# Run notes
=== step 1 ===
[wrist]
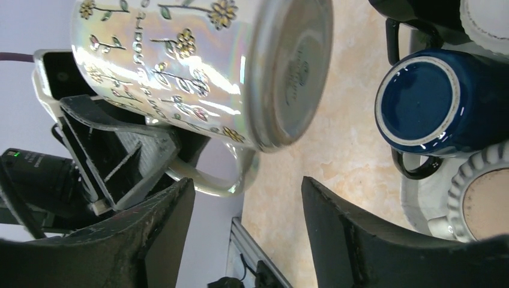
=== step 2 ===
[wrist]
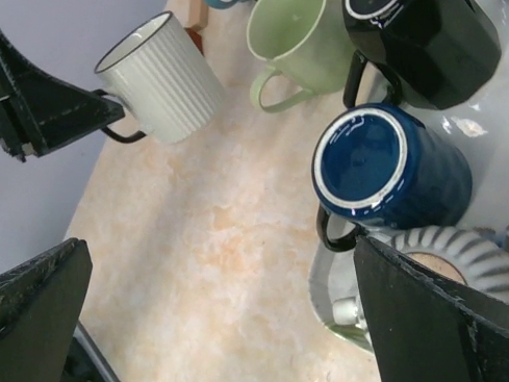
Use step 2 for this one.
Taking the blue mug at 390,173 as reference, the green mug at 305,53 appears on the left side in the photo.
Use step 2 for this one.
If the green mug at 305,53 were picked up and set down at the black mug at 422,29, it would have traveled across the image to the right.
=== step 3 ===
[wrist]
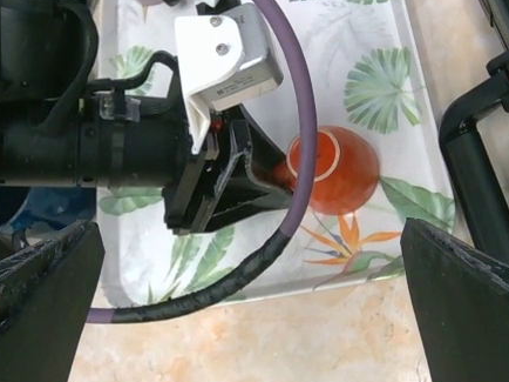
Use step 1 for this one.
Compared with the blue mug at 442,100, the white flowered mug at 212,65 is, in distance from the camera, closer.
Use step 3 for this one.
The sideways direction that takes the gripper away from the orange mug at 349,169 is left.
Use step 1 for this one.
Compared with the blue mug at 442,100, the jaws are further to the left in the image.
